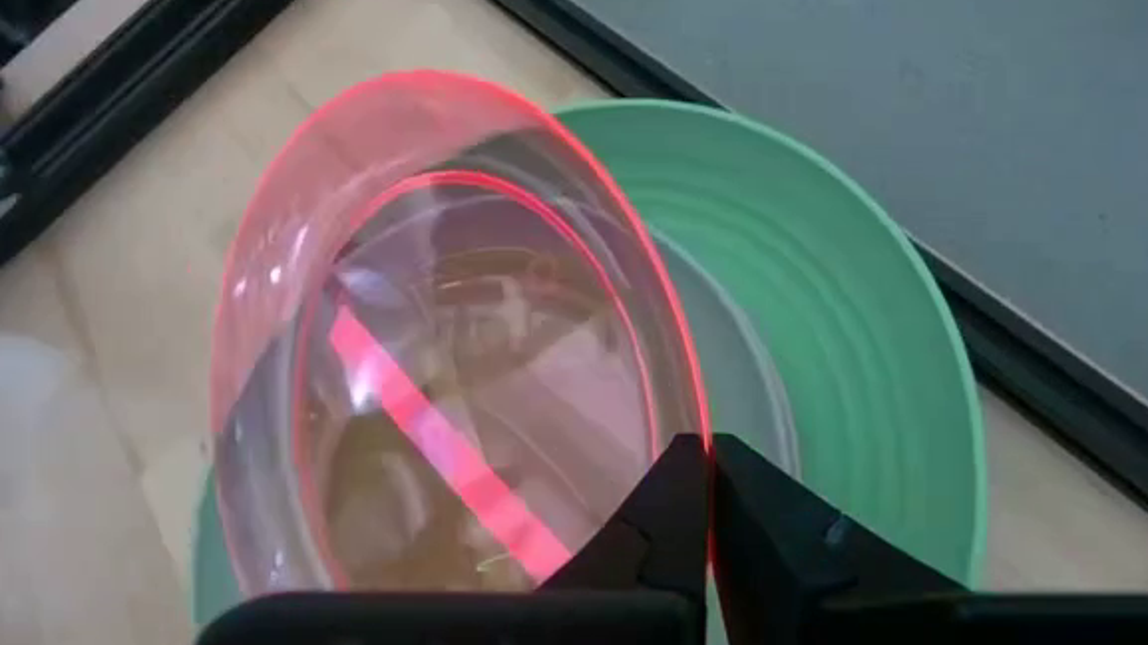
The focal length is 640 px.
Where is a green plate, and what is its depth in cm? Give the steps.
Position in the image: (759, 208)
Endpoints: (684, 104), (982, 549)
Size in the image = √((982 - 684)² + (549 - 104)²) = 536 px
Actual size ≈ 16.2 cm
Depth = focal length × actual size / size in the image = 640 × 16.2 / 536 = 19.3 cm
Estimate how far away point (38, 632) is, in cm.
30.1
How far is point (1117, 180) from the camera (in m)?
0.23
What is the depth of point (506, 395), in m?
0.15
